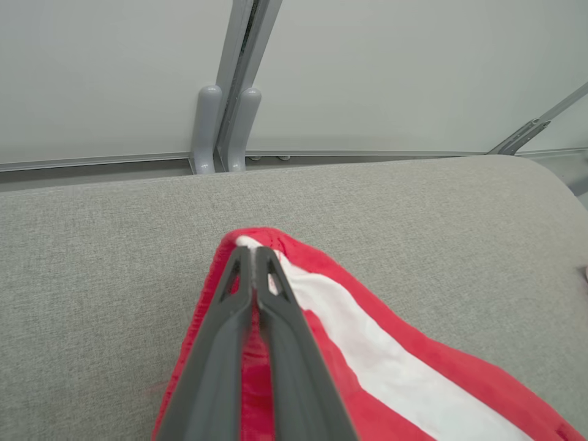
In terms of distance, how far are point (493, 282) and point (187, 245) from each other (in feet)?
0.91

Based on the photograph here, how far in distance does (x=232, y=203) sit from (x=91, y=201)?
0.10m

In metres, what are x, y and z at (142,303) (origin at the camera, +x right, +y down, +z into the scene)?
(-0.091, 0.050, 0.171)

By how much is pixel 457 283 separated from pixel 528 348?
0.08 m

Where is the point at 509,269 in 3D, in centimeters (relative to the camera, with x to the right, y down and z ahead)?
(21.3, 4.9, 31.7)

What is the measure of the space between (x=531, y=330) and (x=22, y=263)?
39.7 cm

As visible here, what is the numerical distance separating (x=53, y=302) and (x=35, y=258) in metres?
0.03

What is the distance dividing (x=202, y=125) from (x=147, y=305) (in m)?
0.38

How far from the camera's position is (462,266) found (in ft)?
0.96

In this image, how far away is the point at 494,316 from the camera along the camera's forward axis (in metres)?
0.27

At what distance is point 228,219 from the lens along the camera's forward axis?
0.751 feet

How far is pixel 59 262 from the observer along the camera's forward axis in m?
0.17

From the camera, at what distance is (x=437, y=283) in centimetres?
26.7

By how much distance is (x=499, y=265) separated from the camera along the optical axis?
314 millimetres

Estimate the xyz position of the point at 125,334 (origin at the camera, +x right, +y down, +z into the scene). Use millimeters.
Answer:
(-95, 64, 158)

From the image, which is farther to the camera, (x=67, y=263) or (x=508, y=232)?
(x=508, y=232)

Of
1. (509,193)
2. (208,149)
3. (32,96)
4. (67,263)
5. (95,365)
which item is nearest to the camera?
(95,365)

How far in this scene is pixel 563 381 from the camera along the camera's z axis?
26.2 cm

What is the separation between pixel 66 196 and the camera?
194 millimetres

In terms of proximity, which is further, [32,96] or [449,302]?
[32,96]

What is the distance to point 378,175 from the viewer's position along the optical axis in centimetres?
33.6

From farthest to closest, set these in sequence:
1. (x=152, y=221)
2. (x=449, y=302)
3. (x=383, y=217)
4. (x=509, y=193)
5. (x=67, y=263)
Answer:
(x=509, y=193), (x=383, y=217), (x=449, y=302), (x=152, y=221), (x=67, y=263)

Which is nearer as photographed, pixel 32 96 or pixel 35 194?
pixel 35 194
